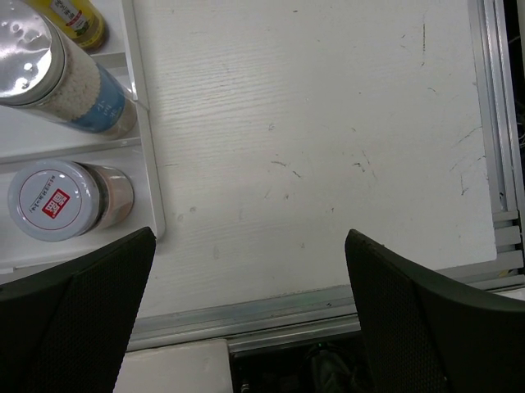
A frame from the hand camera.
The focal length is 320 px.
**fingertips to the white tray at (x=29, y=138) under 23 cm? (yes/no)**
no

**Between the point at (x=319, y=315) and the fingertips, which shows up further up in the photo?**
The fingertips are further up in the photo.

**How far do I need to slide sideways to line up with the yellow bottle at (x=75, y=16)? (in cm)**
From here, 15.1 cm to the left.

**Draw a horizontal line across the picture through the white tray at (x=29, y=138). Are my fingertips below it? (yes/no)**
Yes.

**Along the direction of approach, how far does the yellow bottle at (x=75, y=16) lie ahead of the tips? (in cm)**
Approx. 20.3 cm.

